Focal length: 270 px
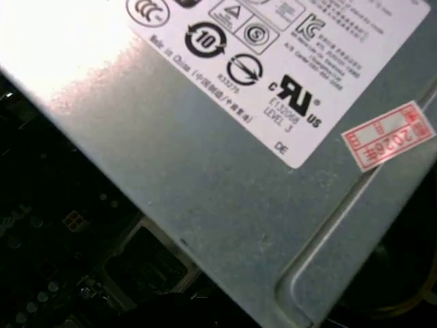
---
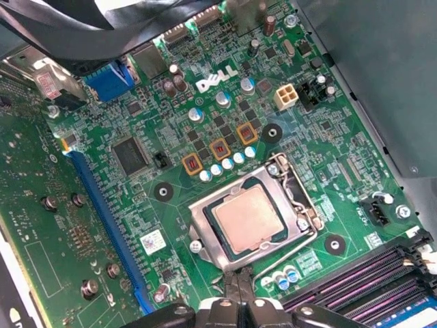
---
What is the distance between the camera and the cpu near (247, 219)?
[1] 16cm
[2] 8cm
1
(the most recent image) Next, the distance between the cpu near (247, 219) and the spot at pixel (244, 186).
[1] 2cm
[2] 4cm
1
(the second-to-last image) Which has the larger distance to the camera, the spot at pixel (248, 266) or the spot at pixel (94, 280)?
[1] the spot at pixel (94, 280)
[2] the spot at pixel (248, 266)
1
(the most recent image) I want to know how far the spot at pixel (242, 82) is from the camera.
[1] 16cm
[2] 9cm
1
